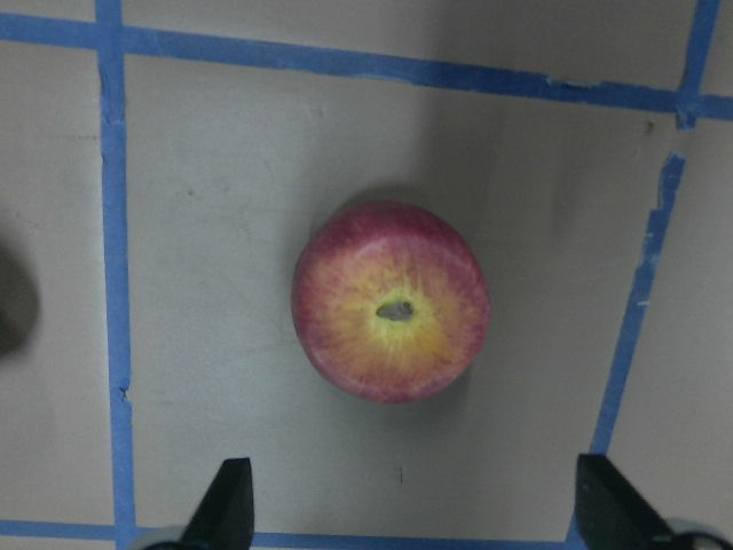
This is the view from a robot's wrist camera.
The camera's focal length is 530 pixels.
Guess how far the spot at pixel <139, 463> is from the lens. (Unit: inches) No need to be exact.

Approx. 10 in

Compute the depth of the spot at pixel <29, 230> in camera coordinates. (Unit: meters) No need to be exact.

Approx. 0.22 m

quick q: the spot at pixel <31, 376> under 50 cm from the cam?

Yes

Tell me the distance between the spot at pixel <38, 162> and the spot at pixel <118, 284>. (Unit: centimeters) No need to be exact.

Approx. 6 cm

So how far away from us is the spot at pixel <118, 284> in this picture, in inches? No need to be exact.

Approx. 9 in

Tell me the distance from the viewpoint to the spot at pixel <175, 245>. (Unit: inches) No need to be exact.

Approx. 9 in

